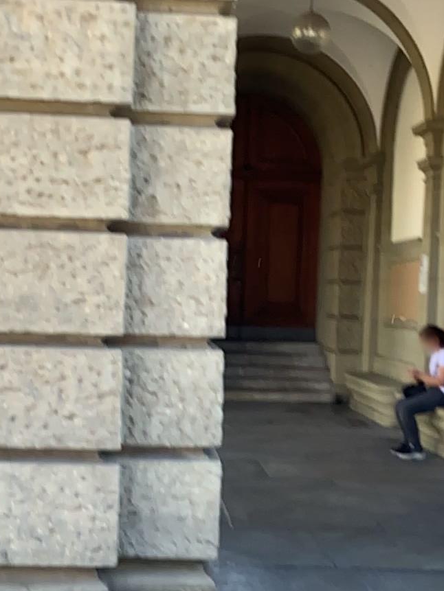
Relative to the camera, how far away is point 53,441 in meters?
4.84

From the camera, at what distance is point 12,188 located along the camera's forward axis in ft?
15.7

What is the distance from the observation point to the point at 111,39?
4883mm

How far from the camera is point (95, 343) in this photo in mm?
4884

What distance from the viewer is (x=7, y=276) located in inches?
189

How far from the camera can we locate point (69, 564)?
4.85 meters
